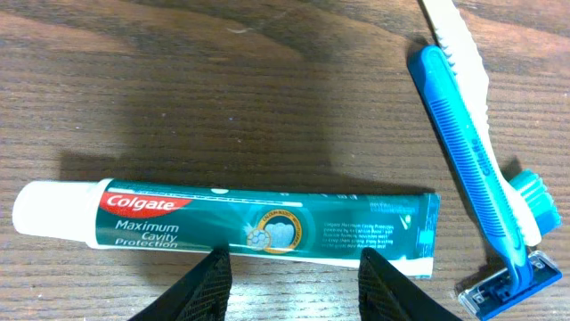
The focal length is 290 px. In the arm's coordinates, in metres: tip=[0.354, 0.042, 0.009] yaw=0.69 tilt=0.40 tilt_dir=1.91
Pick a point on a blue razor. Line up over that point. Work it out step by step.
Blue razor: pixel (531, 272)
Spot straight below the gripper: (283, 260)
Gap right in the image ≈ 0.100 m
Gap up in the image ≈ -0.011 m
Image right, in the arm's axes = (cos(yaw), sin(yaw)) = (cos(0.69), sin(0.69)) = (0.771, 0.637)
Image up, in the arm's axes = (-sin(yaw), cos(yaw)) = (-0.637, 0.771)
Move = gap right · image right + gap up · image up = 0.100 · (0.771, 0.637) + (-0.011) · (-0.637, 0.771) = (0.084, 0.055) m
New position = tip + move = (0.354, 0.042) + (0.084, 0.055) = (0.438, 0.097) m
Distance to move = √(0.084² + 0.055²) = 0.100 m
Lined up to begin with (within 0.02 m)? 0.100 ≥ 0.02, so no
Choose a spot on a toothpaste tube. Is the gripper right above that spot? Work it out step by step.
Toothpaste tube: pixel (111, 213)
Spot straight below the gripper: (283, 260)
Gap right in the image ≈ -0.056 m
Gap up in the image ≈ 0.016 m
Image right, in the arm's axes = (cos(yaw), sin(yaw)) = (cos(0.69), sin(0.69)) = (0.771, 0.637)
Image up, in the arm's axes = (-sin(yaw), cos(yaw)) = (-0.637, 0.771)
Move = gap right · image right + gap up · image up = -0.056 · (0.771, 0.637) + 0.016 · (-0.637, 0.771) = (-0.053, -0.023) m
New position = tip + move = (0.354, 0.042) + (-0.053, -0.023) = (0.301, 0.019) m
Distance to move = √((-0.053)² + (-0.023)²) = 0.058 m
Lined up (within 0.02 m)? 0.058 ≥ 0.02, so no
